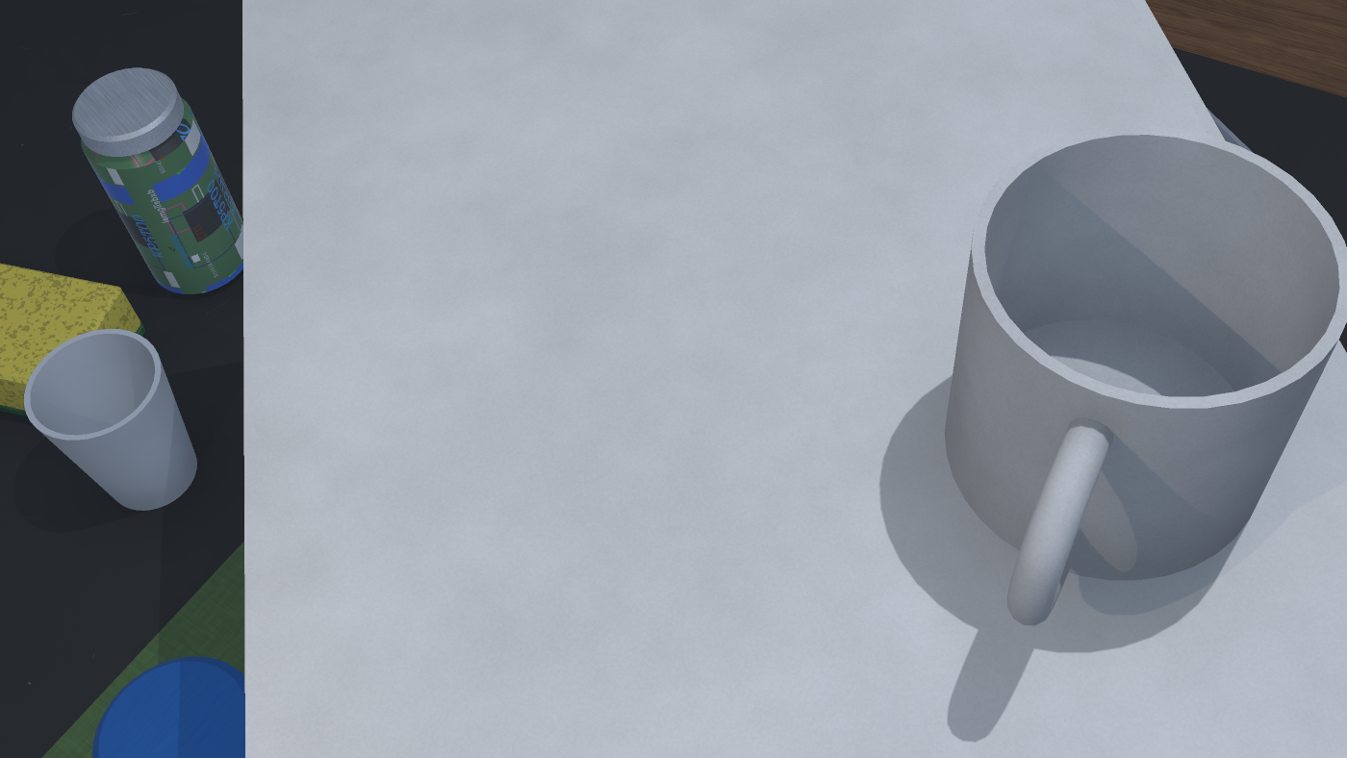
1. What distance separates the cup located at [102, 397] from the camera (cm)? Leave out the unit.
76.4
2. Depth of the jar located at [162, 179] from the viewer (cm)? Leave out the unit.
77.8
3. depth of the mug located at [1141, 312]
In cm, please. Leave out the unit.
40.5
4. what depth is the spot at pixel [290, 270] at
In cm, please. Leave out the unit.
45.0
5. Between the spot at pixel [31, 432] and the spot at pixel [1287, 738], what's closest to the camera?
spot at pixel [1287, 738]
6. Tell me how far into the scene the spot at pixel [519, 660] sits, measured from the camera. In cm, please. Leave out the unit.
36.8
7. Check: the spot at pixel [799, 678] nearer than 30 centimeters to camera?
No.
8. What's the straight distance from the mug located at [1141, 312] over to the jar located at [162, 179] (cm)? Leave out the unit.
55.7
